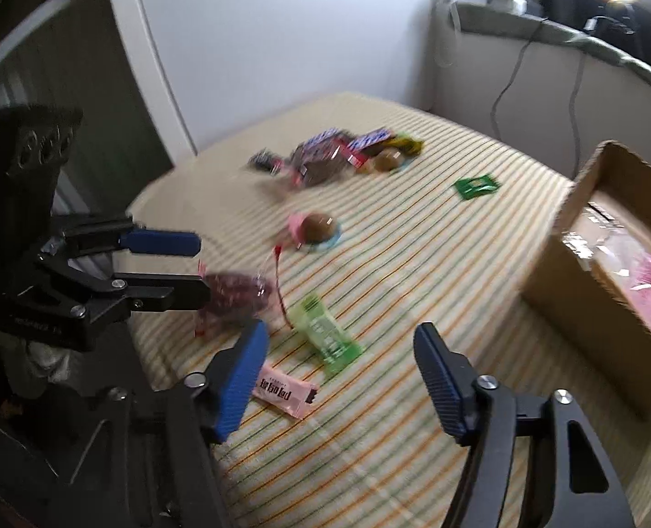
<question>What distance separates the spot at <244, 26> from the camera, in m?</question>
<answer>Maybe 0.305 m.</answer>
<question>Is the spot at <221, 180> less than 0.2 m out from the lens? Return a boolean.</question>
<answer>false</answer>
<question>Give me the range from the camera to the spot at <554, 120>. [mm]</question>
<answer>377 mm.</answer>
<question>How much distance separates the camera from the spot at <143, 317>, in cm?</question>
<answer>Roughly 19.7 cm.</answer>
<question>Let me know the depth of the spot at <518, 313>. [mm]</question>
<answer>Estimated at 154 mm.</answer>
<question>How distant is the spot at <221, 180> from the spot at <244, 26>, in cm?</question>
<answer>The distance is about 26.7 cm.</answer>
